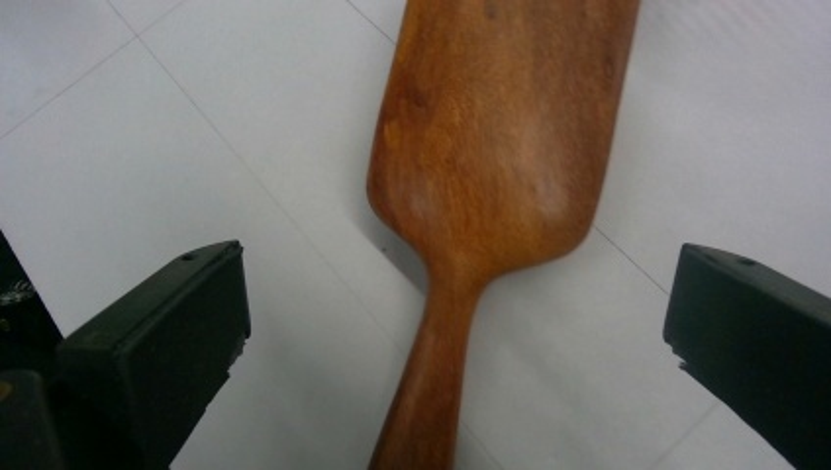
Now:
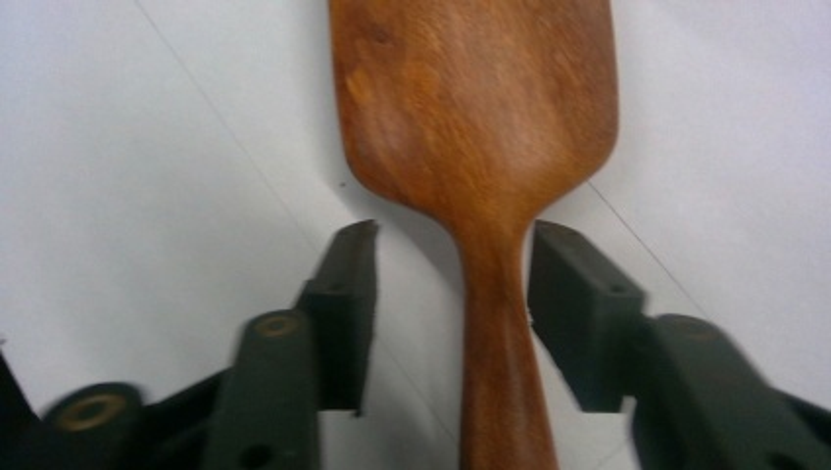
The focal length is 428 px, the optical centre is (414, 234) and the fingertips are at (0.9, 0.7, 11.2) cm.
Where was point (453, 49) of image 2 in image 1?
[469, 127]
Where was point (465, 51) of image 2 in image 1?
[477, 131]
